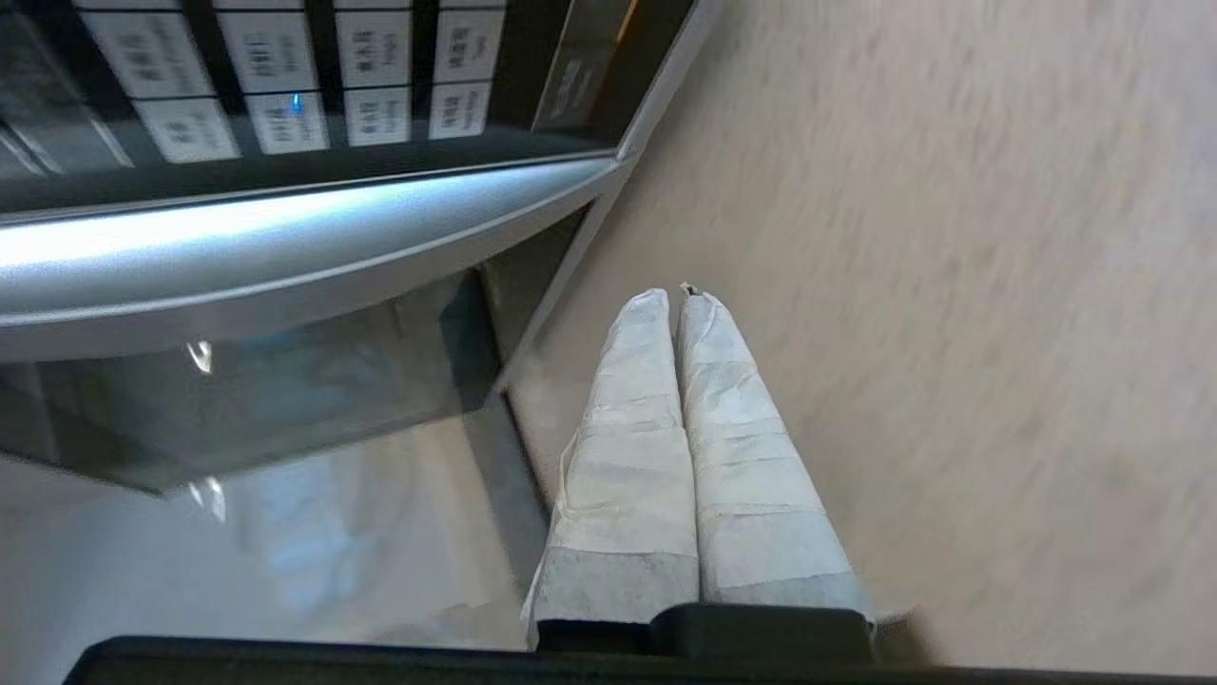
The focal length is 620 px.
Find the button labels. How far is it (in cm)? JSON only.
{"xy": [276, 76], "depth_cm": 13.6}
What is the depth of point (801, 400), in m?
0.218
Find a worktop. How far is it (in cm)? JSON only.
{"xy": [951, 286], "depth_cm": 15.7}
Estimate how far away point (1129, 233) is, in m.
0.120
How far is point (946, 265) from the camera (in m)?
0.157
